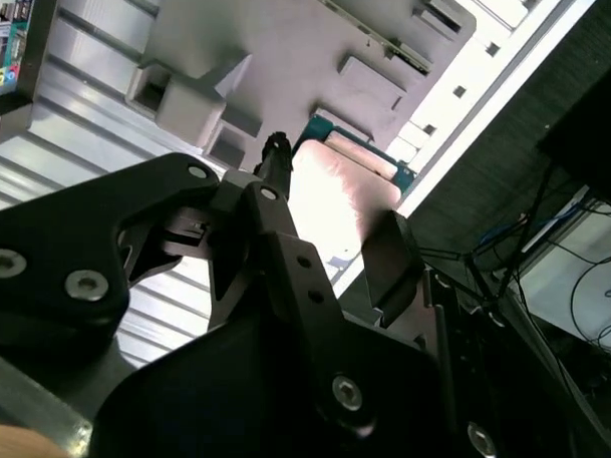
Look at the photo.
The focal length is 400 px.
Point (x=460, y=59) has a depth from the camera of 0.32 m.
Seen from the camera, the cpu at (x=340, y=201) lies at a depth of 0.15 m.
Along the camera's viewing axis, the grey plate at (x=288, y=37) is 0.31 m out.
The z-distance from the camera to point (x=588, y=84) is 1.12 m.
